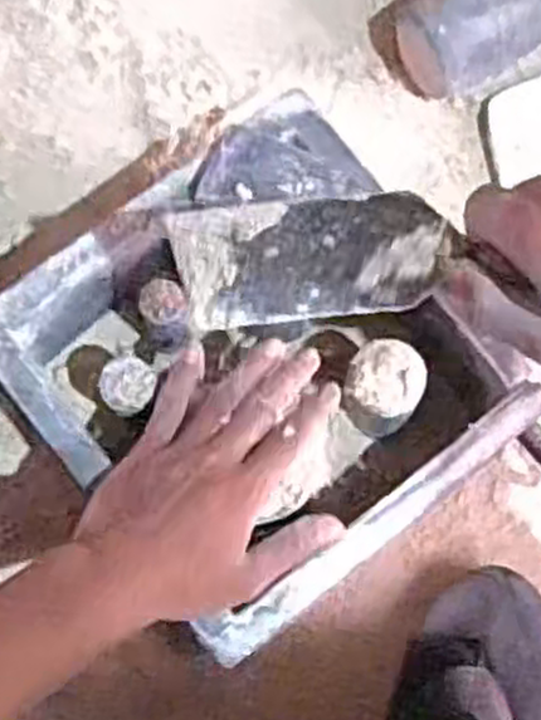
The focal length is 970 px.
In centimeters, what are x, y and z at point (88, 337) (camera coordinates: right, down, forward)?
(-11.2, -1.1, 61.3)

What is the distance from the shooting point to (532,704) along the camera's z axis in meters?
0.60

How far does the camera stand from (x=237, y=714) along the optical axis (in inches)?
24.52

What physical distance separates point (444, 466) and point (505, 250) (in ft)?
0.55

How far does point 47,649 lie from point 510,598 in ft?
1.11

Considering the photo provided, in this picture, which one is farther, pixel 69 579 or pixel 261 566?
pixel 261 566

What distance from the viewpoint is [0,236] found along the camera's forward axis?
2.222 ft

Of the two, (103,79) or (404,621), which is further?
(103,79)

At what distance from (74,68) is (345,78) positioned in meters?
0.19

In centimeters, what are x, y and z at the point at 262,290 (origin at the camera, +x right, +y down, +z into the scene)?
(-0.3, -3.1, 46.7)

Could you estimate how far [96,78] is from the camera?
2.372ft

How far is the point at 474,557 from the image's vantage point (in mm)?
638

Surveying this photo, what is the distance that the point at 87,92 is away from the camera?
72.1 centimetres

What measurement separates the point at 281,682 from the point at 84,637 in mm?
241

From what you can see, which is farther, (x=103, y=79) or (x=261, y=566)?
(x=103, y=79)

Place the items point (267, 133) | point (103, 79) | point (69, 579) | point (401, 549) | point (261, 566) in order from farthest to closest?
point (103, 79) → point (401, 549) → point (267, 133) → point (261, 566) → point (69, 579)

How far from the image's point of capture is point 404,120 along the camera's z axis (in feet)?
2.36

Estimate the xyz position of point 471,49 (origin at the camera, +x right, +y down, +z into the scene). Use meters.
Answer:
(0.135, -0.202, 0.674)

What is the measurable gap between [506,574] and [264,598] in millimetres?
206

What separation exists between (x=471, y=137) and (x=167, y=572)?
410mm

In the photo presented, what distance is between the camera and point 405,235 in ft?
1.43

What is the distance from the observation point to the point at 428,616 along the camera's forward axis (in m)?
0.63

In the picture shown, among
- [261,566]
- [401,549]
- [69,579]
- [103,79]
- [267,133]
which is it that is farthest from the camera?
[103,79]
